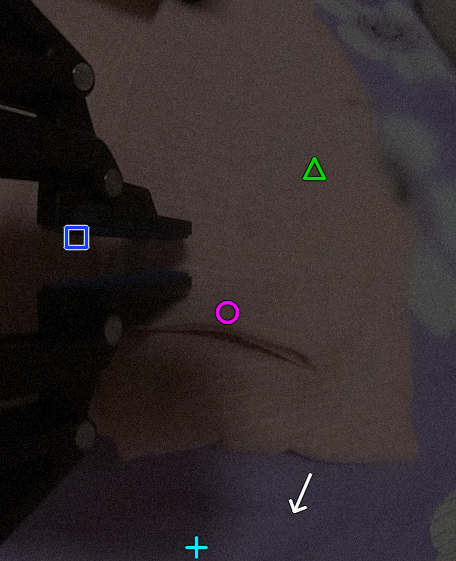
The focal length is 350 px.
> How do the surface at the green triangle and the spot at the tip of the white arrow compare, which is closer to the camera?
The spot at the tip of the white arrow.
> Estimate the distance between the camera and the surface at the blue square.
12.3 cm.
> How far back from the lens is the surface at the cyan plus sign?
10.6 cm.
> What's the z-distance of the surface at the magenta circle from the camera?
12.4 cm.
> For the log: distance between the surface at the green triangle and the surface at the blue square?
13.3 cm.
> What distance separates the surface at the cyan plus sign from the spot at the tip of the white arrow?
4.7 cm.
